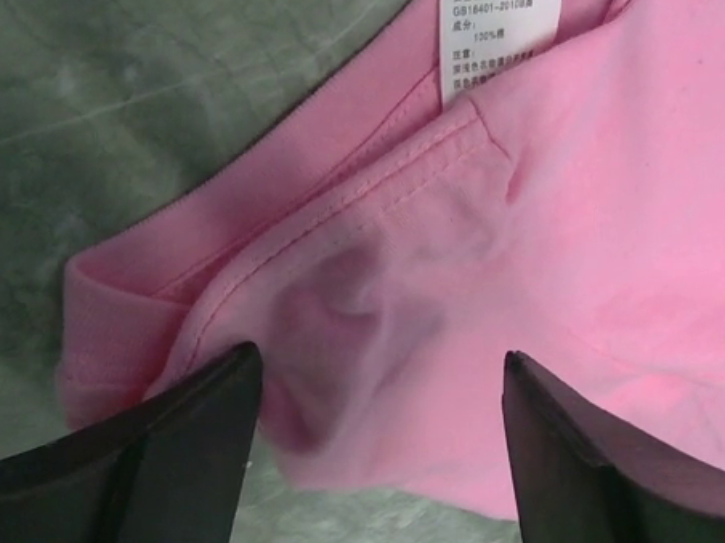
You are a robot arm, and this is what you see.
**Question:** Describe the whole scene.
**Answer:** A pink piece of clothing lies loosely folded on a grey-green surface with faint pale streaks. A white label with printed text sticks out near the top, by a stitched edge. Two dark gripper fingers reach in from the bottom corners.

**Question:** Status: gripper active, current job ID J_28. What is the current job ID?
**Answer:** The current job ID is J_28.

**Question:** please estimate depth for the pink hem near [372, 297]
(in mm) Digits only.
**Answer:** 148

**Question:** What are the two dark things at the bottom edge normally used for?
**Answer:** Gripping and picking things up

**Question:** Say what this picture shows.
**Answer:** It shows a close view of a crumpled pink garment on a mottled grey-green surface, with a gripper's dark fingers in front of it.

